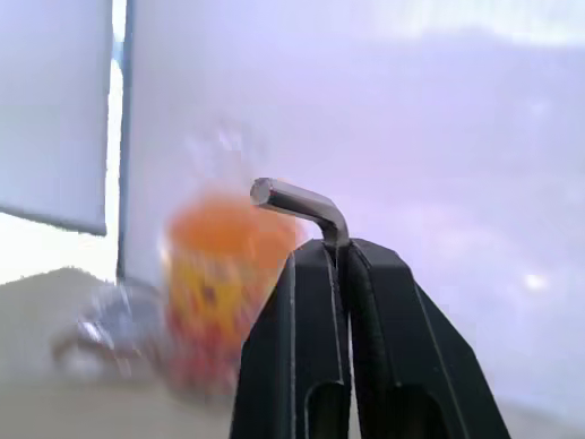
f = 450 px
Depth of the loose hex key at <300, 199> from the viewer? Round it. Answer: 9cm
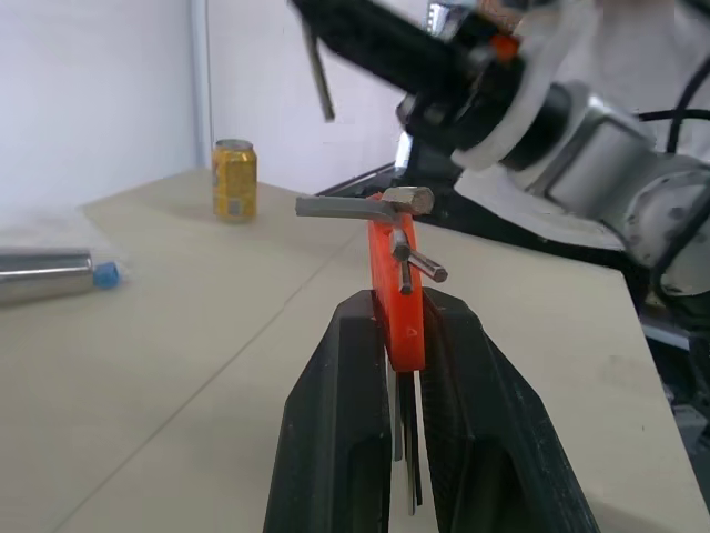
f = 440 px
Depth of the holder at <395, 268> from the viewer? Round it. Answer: 8cm
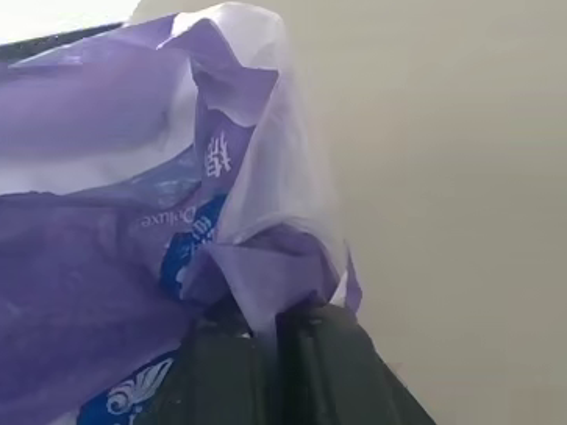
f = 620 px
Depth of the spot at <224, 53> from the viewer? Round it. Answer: 12cm
